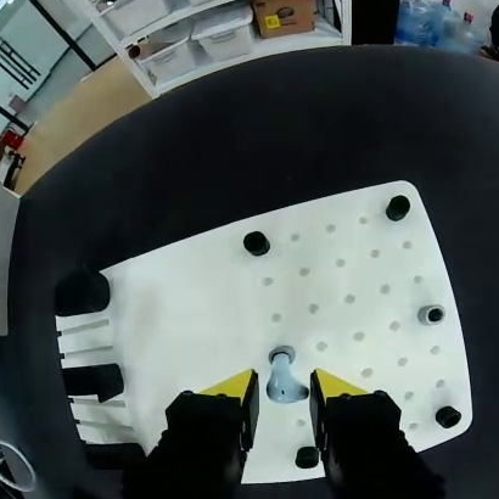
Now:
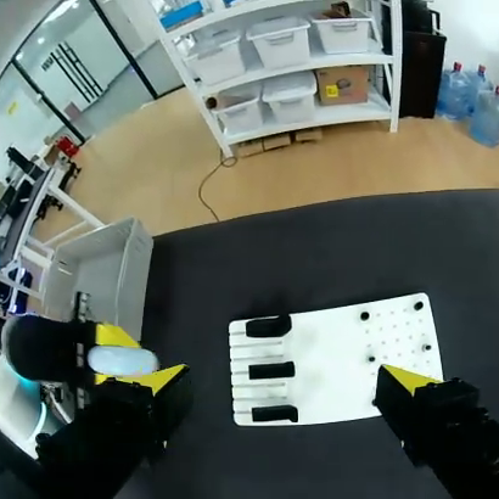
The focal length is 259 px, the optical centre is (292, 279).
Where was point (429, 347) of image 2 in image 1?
[436, 312]
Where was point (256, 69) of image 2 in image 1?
[181, 8]
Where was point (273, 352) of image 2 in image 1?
[100, 341]
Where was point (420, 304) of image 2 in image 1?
[402, 205]
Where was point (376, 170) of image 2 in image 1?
hidden
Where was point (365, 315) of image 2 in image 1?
[258, 241]
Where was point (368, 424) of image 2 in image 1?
[298, 489]
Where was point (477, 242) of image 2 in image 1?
[486, 110]
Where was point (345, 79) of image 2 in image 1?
[286, 7]
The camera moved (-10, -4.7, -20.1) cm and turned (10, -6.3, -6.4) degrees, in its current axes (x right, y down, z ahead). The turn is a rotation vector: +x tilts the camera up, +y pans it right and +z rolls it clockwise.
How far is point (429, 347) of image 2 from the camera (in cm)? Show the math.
Same point in image 1: (436, 312)
Lens distortion: too large to triangulate
Depth by eye ≈ 30.3 cm
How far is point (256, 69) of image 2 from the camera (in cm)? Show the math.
Same point in image 1: (181, 8)
Lens distortion: too large to triangulate
Depth by eye ≈ 101.9 cm
